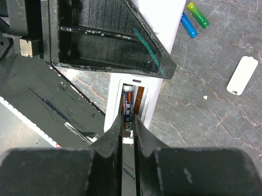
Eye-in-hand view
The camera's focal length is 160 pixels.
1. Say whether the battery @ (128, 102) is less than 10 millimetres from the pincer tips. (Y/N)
N
